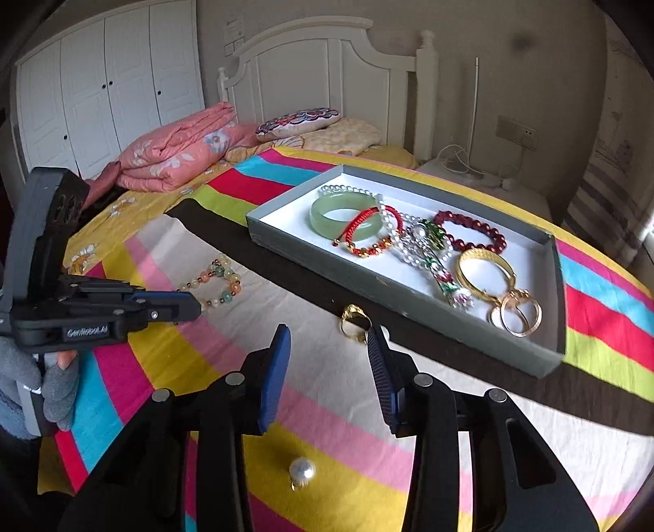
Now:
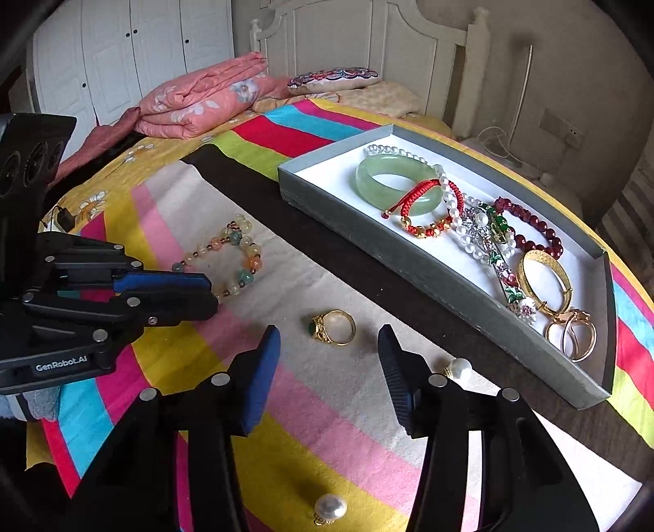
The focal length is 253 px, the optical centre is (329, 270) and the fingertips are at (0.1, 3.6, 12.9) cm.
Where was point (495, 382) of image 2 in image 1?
[447, 364]
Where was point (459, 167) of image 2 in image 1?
[403, 192]
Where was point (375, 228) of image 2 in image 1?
[324, 255]
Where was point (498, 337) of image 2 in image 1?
[437, 325]
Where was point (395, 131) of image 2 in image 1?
[345, 170]
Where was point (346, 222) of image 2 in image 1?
[302, 253]
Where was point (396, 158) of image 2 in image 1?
[343, 194]
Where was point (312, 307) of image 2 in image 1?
[279, 319]
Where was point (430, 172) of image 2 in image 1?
[372, 201]
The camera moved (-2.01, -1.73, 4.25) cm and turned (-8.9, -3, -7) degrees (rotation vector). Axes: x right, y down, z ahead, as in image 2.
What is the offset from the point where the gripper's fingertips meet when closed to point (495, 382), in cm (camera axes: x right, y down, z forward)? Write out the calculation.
In image 1: (447, 364)
Lens distortion: too large to triangulate
Estimated depth ≈ 11.0 cm
Right of the camera ≈ 9.4 cm
Down from the camera ≈ 6.3 cm
Offset = (right, down, depth) - fingertips = (9.4, 6.3, 11.0) - (0.1, 3.6, 12.9) = (9.3, 2.7, -1.9) cm
If I closed now, would that point be between the fingertips? no
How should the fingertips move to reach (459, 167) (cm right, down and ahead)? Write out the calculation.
In image 1: (403, 192)
Lens distortion: too large to triangulate
Estimated depth ≈ 23.0 cm
Right of the camera ≈ 14.1 cm
Down from the camera ≈ -11.1 cm
Offset = (right, down, depth) - fingertips = (14.1, -11.1, 23.0) - (0.1, 3.6, 12.9) = (14.0, -14.7, 10.1) cm
If I closed now, would that point be between the fingertips? no
